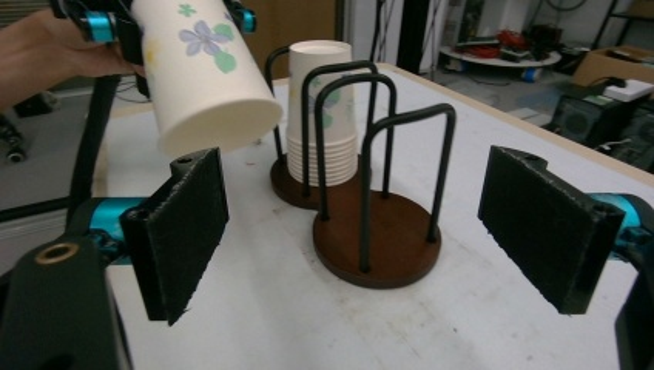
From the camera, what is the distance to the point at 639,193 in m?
0.330

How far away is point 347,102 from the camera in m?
0.294

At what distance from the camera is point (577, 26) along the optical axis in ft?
8.503

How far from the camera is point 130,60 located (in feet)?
0.590

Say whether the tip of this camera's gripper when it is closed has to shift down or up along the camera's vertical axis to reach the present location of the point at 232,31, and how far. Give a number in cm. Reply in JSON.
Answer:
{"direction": "up", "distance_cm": 9.1}

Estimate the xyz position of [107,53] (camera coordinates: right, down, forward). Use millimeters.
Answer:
(-181, -110, 275)

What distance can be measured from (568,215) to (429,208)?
25.2 cm

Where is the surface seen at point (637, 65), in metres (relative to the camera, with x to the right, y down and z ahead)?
(1.632, -0.629, 1.744)

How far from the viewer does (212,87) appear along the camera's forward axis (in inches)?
6.18

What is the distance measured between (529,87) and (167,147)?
103.05 inches

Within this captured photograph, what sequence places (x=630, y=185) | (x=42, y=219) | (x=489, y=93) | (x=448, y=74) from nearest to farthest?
(x=630, y=185), (x=42, y=219), (x=489, y=93), (x=448, y=74)

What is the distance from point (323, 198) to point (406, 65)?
151.7cm

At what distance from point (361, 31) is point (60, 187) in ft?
6.404

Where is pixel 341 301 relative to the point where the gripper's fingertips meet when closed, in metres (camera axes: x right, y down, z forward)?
(0.002, 0.073, 0.121)

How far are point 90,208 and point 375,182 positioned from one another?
0.288 m

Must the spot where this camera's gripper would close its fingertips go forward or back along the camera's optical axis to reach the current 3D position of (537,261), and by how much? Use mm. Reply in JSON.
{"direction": "back", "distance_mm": 34}

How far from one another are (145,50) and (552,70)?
304.7 cm

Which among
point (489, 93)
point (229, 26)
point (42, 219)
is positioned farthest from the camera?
point (489, 93)

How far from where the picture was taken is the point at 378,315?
225 millimetres

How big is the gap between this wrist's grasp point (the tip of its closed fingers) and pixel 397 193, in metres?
0.229

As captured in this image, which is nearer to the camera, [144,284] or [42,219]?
[144,284]

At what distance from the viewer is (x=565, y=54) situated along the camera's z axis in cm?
242.6

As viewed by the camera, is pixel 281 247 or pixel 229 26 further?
pixel 281 247

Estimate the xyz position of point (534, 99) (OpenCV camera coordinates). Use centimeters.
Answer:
(129.8, -53.6, 206.9)

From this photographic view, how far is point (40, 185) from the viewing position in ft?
5.082

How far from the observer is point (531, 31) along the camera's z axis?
2617 millimetres

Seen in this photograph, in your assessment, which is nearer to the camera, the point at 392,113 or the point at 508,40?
the point at 392,113
